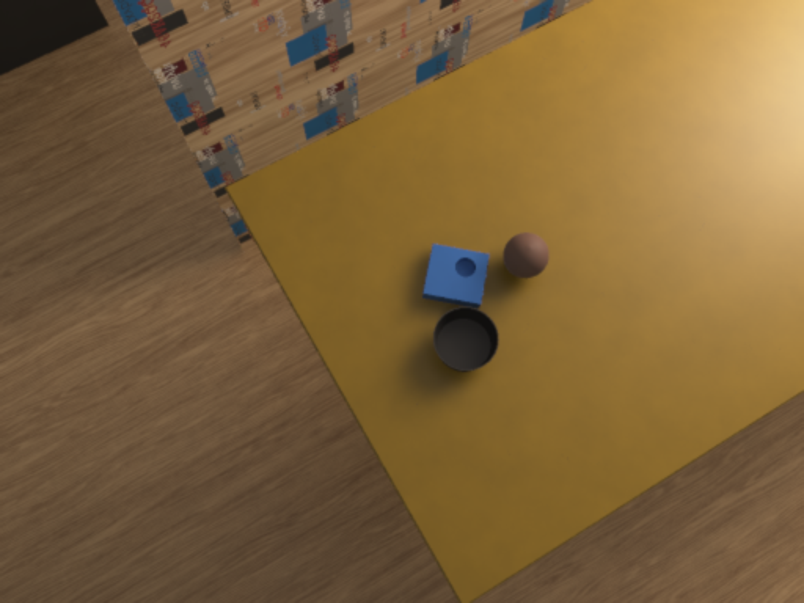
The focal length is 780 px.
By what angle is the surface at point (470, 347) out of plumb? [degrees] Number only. 90
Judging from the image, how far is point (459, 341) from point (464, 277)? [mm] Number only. 80
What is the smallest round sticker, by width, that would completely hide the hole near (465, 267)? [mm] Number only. 26
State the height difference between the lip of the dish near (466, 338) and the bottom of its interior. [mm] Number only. 31
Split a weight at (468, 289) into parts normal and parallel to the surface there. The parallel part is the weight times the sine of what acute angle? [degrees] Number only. 0
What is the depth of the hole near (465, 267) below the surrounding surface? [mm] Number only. 11
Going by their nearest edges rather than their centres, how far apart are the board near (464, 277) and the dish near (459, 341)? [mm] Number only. 13
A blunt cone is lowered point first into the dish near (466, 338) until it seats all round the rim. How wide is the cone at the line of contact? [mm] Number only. 76
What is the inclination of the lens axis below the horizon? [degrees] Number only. 73
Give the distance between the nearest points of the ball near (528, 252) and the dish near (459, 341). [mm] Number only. 65
